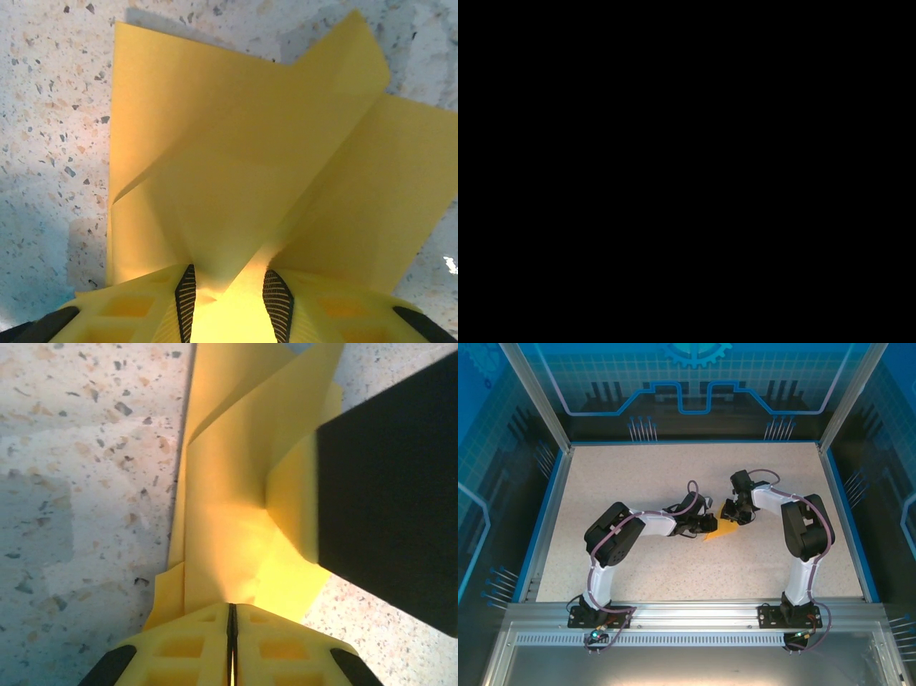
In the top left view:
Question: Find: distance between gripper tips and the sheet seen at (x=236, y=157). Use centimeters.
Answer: Looks like 4.2 cm.

